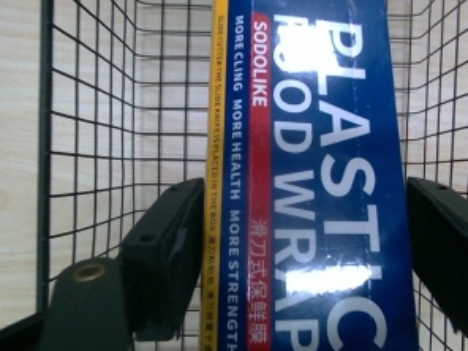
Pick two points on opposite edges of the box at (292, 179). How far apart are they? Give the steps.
Real size ≈ 4.3 cm
Edge pixels: (207, 179), (402, 179)
Size in the image = 402 − 207 = 195 px
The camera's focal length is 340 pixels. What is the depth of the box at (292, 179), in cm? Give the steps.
Depth = focal length × real size ÷ size in the image = 340 × 4.3 ÷ 195 = 7.5 cm
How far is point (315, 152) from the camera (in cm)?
7.5
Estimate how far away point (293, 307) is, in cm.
6.9
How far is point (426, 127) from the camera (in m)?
0.182
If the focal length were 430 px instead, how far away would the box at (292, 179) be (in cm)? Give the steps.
Depth = focal length × real size ÷ size in the image = 430 × 4.3 ÷ 195 = 9.5 cm
